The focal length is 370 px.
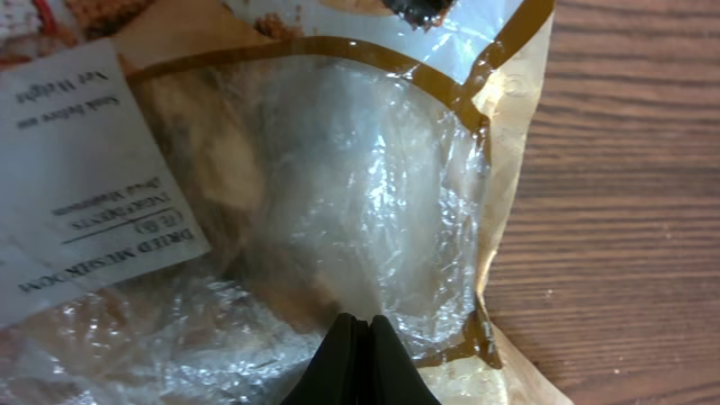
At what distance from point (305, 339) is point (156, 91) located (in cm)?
7.5

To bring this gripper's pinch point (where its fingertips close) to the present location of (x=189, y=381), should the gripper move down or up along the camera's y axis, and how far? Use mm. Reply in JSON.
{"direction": "down", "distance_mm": 19}

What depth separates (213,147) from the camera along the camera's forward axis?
0.09m

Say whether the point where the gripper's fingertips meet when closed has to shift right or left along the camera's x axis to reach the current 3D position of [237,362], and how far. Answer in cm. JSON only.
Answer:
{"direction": "left", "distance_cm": 3.6}

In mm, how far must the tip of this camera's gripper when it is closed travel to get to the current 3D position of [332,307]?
11

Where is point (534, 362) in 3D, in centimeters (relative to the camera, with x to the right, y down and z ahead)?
(6.5, 6.0, 13.8)

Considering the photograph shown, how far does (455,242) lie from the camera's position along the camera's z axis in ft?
0.34

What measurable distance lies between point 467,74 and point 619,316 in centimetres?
11.0

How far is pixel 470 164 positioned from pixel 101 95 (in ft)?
0.29

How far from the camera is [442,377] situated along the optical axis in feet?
0.39

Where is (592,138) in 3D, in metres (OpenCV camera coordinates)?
(0.065, -0.018, 0.102)

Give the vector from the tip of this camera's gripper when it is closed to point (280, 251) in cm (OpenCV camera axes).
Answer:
(-2.1, -2.1, 0.2)

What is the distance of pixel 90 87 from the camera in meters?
0.08

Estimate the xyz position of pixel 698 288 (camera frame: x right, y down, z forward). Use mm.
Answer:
(123, 31, 132)

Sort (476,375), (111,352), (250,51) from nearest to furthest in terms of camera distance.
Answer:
(250,51), (111,352), (476,375)

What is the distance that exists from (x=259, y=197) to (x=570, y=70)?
8.7 centimetres

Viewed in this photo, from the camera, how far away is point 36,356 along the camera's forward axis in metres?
0.10

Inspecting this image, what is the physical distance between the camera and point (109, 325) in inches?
3.92

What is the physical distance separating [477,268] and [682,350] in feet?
0.35

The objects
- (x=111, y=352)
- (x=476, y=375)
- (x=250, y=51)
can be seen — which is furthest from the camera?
(x=476, y=375)

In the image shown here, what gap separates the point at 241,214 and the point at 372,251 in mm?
36

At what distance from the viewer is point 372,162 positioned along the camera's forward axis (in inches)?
3.63

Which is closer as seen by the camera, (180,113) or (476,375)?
(180,113)

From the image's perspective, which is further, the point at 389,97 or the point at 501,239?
the point at 501,239

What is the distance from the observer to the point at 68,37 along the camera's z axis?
7.6 centimetres

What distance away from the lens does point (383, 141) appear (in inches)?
3.57

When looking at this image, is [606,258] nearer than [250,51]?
No
